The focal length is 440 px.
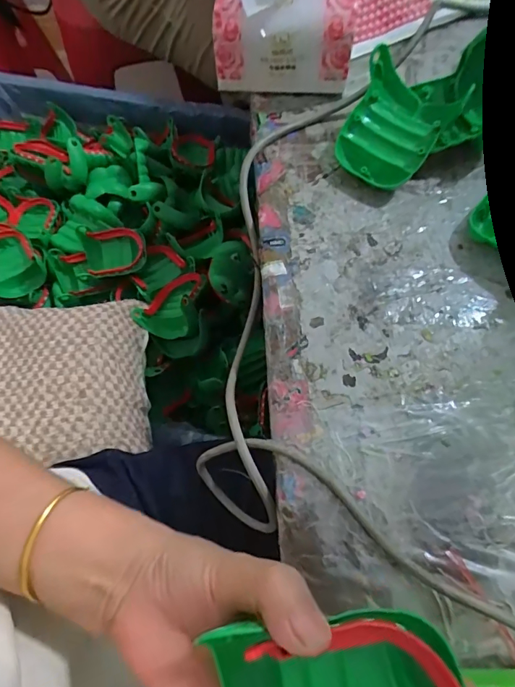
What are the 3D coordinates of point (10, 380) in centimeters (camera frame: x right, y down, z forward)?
(-29.1, 4.4, 51.3)

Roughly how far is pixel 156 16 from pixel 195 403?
0.576 meters

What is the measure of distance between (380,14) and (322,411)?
1.385 feet

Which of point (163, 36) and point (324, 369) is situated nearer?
point (324, 369)

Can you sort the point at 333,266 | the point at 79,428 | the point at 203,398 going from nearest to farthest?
the point at 333,266, the point at 79,428, the point at 203,398

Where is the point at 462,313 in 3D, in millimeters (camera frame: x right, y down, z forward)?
(165, -24, 350)

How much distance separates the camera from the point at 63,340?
1.703 ft

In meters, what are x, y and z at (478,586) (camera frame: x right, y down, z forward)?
(0.142, 0.157, 0.280)

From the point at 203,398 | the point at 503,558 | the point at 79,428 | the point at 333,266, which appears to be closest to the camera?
the point at 503,558

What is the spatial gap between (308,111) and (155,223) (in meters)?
0.308

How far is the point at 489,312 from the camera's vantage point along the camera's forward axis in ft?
1.150

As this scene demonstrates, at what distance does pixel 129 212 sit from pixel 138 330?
0.726ft

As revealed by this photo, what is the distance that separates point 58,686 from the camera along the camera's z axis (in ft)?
0.788

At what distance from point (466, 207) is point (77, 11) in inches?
30.32

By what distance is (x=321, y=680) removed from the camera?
0.182 meters

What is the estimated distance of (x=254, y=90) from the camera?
0.421 m

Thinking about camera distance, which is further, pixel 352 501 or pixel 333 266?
pixel 333 266

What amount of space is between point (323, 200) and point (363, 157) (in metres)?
0.049

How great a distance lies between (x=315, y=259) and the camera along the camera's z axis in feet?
1.217

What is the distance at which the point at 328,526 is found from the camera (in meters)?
0.297

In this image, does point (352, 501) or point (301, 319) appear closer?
point (352, 501)

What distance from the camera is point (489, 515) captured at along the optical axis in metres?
0.294

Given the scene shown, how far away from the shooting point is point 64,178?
28.28 inches
